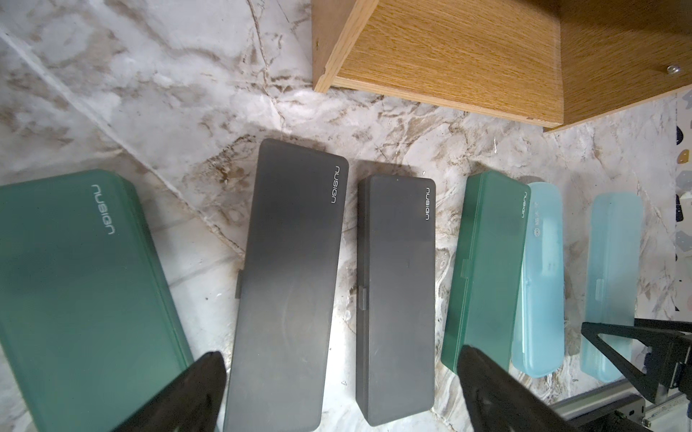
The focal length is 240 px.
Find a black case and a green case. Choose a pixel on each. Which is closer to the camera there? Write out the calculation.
Black case: pixel (395, 315), depth ≈ 20.6 cm
Green case: pixel (484, 291), depth ≈ 24.5 cm
Compare the depths: 20.6 < 24.5
Closer: black case
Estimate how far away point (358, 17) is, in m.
0.135
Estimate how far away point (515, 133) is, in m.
0.301
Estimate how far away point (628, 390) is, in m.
0.378
